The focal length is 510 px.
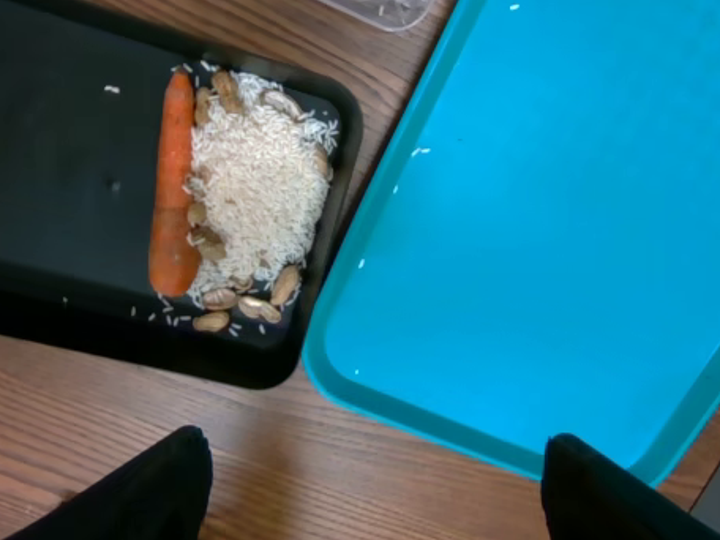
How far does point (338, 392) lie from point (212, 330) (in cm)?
9.2

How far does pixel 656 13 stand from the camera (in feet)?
0.986

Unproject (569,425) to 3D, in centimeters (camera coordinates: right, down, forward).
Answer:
(15.8, 11.7, 38.0)

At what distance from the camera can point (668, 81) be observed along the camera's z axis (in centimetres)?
31.2

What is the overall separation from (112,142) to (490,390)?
11.62 inches

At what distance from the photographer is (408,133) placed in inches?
12.09

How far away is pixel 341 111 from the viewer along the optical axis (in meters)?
0.306

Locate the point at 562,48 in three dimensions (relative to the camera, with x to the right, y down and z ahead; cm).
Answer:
(12.2, -13.4, 30.4)

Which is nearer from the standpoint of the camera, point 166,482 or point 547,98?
point 166,482

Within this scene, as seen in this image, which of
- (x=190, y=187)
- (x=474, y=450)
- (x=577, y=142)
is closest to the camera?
(x=190, y=187)

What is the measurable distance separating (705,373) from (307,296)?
0.988 feet

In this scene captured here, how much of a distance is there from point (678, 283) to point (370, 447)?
250 mm

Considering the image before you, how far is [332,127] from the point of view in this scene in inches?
12.16

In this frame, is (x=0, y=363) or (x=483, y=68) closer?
(x=483, y=68)

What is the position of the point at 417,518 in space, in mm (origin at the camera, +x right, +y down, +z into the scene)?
(46, 196, 399)

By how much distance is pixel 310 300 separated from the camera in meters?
0.335

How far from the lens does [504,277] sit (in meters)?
0.343

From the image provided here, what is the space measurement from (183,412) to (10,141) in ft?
0.658

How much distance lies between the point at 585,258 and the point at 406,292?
0.406 feet

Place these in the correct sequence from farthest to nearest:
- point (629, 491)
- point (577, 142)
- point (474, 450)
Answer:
point (474, 450) > point (577, 142) > point (629, 491)

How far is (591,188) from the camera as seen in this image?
1.079ft

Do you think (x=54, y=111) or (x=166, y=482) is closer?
(x=166, y=482)

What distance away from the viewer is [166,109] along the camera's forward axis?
0.288 meters
